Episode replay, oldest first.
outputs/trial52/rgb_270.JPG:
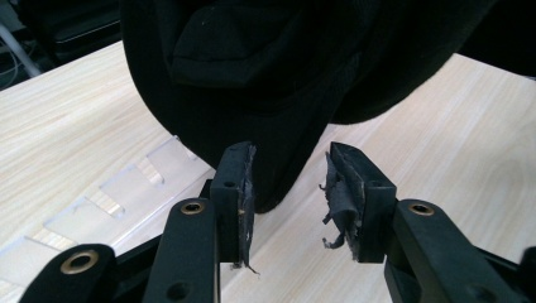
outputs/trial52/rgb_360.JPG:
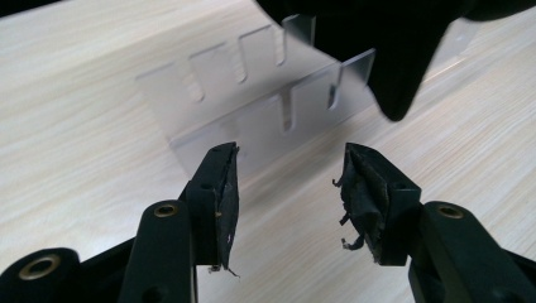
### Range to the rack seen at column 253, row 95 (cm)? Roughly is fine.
24

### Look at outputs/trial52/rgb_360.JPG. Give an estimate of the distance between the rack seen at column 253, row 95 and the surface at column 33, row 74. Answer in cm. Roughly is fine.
25

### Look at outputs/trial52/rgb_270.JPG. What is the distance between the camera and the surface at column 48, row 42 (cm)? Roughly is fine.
88

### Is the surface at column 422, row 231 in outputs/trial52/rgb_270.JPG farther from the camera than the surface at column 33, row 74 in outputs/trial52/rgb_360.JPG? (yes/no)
no

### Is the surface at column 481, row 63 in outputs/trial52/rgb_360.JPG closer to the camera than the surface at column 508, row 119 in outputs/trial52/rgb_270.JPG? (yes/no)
yes

